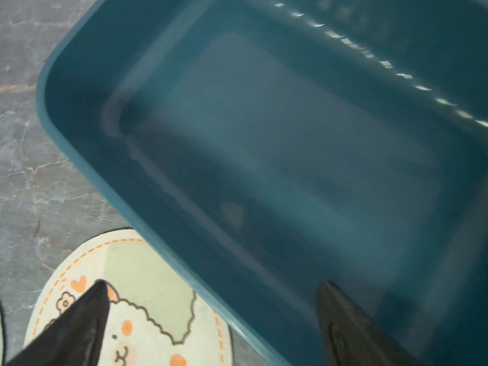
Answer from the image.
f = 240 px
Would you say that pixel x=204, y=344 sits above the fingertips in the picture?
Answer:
no
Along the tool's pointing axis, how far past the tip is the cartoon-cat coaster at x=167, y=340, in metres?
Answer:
0.052
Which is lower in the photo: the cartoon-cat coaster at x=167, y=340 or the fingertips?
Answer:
the cartoon-cat coaster at x=167, y=340
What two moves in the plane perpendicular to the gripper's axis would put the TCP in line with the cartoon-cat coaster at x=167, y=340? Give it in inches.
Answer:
1.4 to the left / 4.7 down
